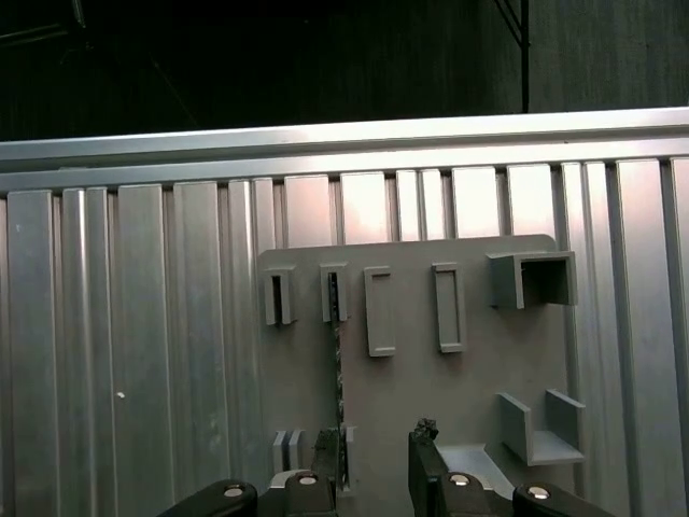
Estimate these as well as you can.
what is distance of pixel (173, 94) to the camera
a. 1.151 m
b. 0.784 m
a. 1.151 m
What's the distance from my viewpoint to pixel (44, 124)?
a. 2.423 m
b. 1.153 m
b. 1.153 m
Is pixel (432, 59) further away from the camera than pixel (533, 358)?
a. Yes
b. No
a. Yes
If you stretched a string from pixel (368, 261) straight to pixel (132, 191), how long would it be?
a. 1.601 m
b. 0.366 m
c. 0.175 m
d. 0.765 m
c. 0.175 m
